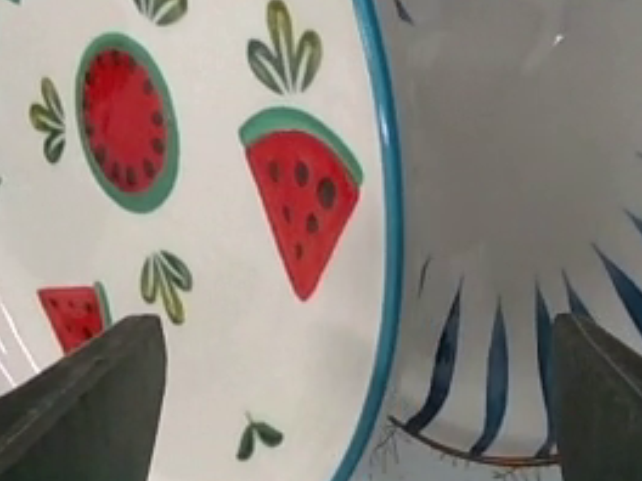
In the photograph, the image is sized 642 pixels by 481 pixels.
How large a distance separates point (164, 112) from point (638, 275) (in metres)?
0.13

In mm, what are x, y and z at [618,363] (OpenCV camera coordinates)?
(37, 15, 116)

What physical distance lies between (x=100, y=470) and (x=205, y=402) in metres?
0.10

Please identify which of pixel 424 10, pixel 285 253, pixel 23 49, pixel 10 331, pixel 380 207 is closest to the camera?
pixel 380 207

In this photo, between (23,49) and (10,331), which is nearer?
(23,49)

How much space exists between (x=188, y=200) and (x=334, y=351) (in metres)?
0.05

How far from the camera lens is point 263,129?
0.19 m

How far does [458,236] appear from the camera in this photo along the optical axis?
300 millimetres

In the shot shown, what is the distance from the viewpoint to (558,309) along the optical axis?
268mm

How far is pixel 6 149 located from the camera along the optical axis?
269mm

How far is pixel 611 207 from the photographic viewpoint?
25.4 cm

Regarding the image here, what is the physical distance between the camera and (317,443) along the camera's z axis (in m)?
0.19

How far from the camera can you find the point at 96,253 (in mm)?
249

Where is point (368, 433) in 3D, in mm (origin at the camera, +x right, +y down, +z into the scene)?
(8, 34, 168)

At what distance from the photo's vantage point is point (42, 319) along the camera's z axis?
0.27 m

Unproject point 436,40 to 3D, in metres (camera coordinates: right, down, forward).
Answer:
(0.038, -0.065, 0.307)

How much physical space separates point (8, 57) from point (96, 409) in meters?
0.17

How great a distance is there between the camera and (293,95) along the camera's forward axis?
17.6 centimetres

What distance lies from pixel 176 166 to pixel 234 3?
0.04 metres

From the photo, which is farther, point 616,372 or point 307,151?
point 307,151

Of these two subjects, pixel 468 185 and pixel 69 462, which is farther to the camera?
pixel 468 185

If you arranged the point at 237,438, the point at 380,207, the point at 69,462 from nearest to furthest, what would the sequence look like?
1. the point at 69,462
2. the point at 380,207
3. the point at 237,438

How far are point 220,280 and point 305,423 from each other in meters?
0.04
